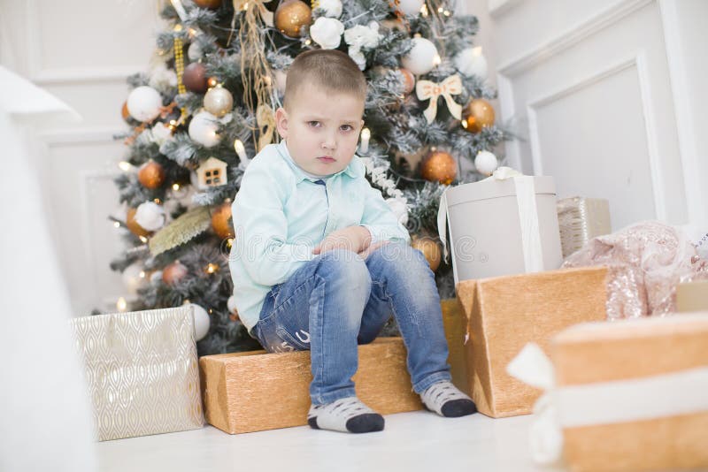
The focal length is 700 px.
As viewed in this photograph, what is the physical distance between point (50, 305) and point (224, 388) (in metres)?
0.64

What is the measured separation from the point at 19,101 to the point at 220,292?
1.18m

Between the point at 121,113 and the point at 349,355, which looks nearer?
the point at 349,355

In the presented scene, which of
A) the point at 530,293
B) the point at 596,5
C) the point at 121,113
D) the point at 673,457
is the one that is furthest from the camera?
the point at 121,113

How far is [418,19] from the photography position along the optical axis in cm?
179

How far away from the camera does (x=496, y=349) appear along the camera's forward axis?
111 cm

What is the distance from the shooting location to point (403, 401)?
128cm

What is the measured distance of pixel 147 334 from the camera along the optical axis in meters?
1.33

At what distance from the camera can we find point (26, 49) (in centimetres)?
221

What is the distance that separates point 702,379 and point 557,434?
136 millimetres

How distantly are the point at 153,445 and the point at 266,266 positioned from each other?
0.36m

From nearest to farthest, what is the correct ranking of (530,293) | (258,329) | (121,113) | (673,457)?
(673,457) < (530,293) < (258,329) < (121,113)

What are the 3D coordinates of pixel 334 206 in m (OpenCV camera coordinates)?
(-0.04, -0.06, 1.37)

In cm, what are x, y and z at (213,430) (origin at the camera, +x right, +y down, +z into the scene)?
(-26, 36, 130)

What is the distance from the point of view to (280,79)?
5.33 feet

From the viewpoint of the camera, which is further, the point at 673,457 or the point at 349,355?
the point at 349,355

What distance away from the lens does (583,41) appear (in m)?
1.73

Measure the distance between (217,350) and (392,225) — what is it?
0.59 metres

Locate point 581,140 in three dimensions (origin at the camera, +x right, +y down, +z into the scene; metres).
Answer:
(0.57, -0.24, 1.78)

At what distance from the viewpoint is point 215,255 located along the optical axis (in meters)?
1.79

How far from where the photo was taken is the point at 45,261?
634 millimetres

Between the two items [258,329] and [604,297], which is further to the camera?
[258,329]

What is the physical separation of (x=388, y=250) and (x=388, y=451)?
43cm
